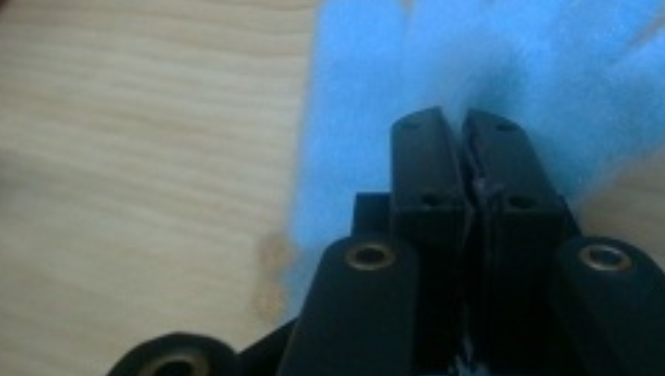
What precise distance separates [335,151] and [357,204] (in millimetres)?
69

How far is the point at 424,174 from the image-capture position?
0.09 meters

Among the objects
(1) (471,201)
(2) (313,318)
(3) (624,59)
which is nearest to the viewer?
(2) (313,318)

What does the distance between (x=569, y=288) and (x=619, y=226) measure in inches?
2.76

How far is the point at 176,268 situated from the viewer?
162 mm

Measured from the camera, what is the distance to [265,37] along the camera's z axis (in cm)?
19.0

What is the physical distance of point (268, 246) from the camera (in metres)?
0.15

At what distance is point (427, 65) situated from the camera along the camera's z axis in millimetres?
163

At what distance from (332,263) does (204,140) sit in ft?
0.38

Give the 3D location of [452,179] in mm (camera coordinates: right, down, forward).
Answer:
(17, -1, 85)

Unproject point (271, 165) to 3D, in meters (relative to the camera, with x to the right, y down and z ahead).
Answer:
(-0.016, -0.006, 0.166)

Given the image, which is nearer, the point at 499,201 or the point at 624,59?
the point at 499,201

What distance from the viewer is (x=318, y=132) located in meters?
0.17

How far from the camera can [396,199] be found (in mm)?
81

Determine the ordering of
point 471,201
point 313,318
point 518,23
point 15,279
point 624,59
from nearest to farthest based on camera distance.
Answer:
point 313,318, point 471,201, point 624,59, point 518,23, point 15,279

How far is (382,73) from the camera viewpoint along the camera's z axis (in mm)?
168

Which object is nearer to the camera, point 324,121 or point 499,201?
point 499,201

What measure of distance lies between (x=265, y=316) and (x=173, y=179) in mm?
55

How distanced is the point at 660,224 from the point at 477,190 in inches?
2.43

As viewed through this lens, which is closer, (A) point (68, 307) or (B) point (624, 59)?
(B) point (624, 59)

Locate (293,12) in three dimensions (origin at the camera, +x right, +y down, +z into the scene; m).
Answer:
(-0.012, -0.056, 0.191)

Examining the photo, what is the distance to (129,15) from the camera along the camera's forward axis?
0.718 feet

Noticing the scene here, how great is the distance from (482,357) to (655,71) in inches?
3.37
